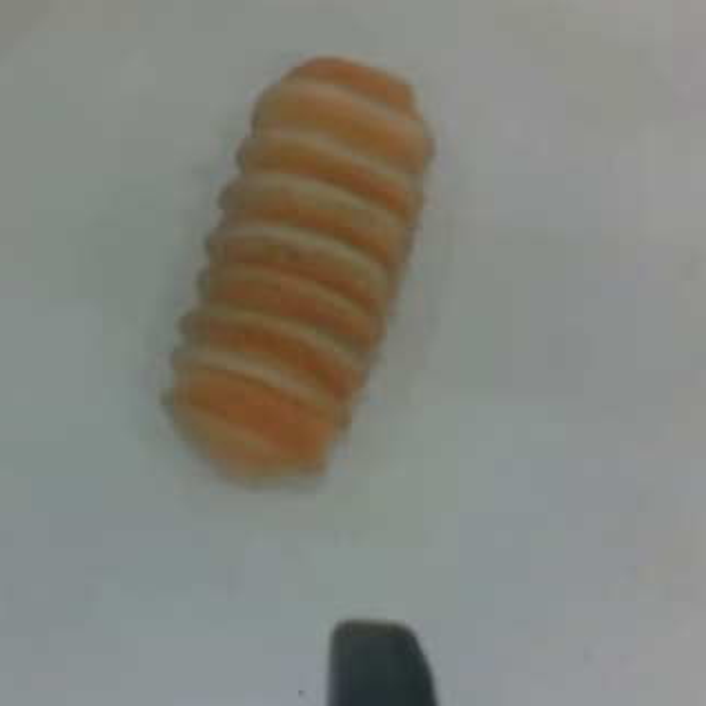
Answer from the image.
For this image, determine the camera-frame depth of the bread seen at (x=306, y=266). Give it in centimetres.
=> 41.8 centimetres
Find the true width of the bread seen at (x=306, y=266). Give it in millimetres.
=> 60 millimetres
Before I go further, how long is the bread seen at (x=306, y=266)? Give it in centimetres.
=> 14.4 centimetres
